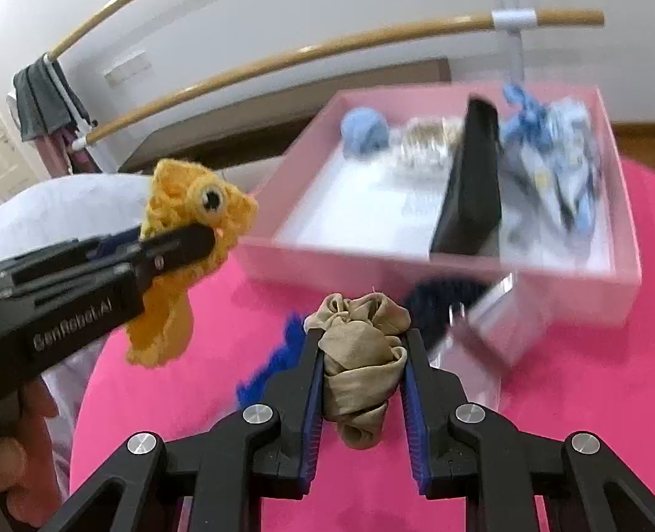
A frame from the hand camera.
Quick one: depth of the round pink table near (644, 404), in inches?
4.9 in
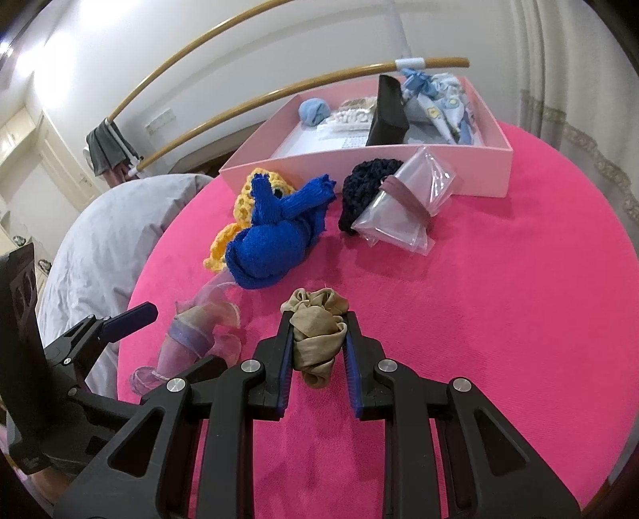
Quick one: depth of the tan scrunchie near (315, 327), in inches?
4.0 in
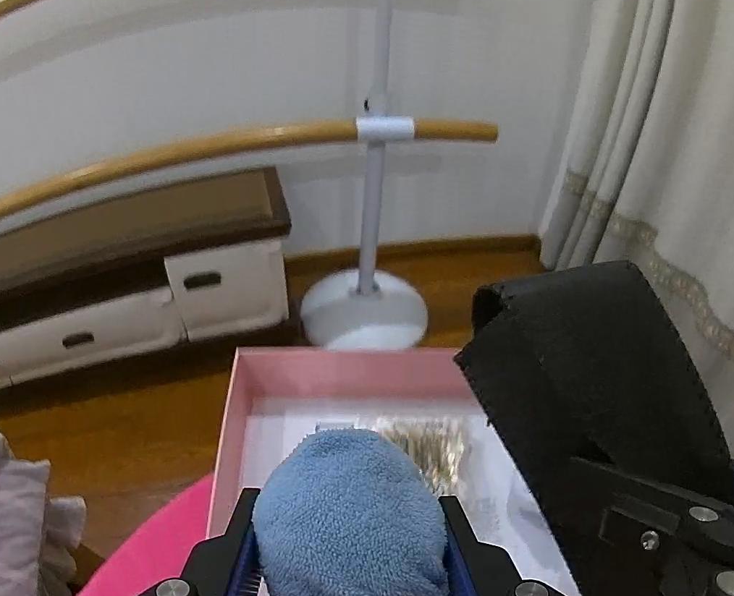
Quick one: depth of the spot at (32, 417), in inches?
36.9 in
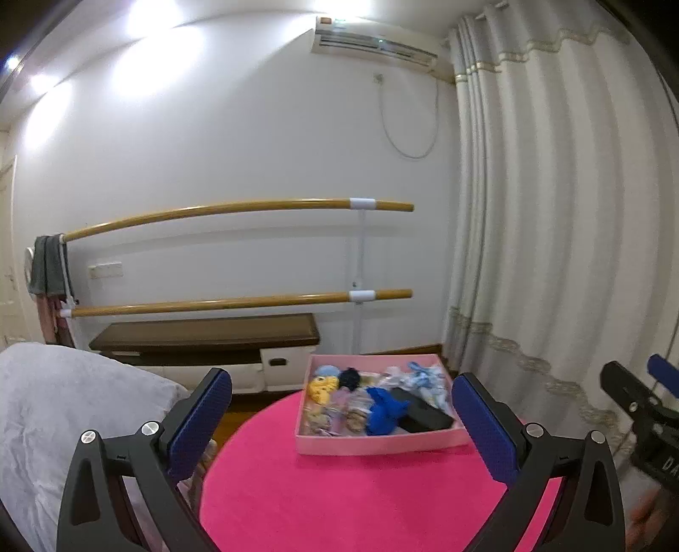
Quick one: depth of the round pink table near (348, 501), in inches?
9.6 in
